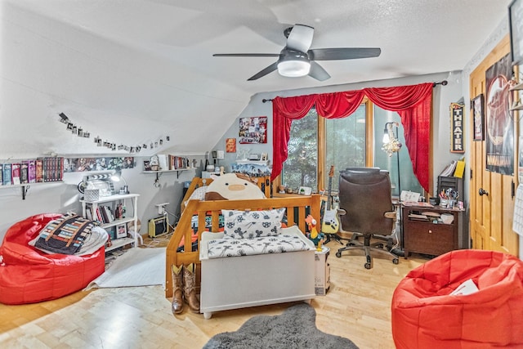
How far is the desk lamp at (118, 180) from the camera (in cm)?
403.1
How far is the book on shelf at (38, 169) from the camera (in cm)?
305.1
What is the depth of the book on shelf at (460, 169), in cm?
347.7
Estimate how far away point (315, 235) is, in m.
2.72
